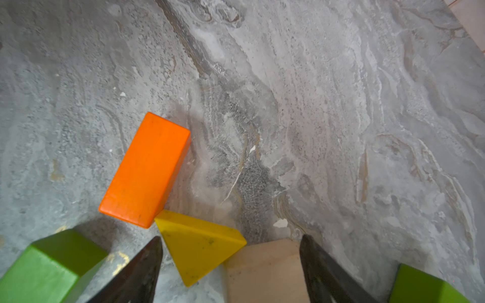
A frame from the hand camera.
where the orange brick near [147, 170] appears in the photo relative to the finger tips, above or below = above
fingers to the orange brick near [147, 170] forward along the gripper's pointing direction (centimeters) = 2
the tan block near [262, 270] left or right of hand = right
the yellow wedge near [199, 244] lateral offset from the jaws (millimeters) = 20 left
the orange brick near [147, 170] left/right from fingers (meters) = 0.05 left
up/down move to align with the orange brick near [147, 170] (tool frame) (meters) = 0.03 up
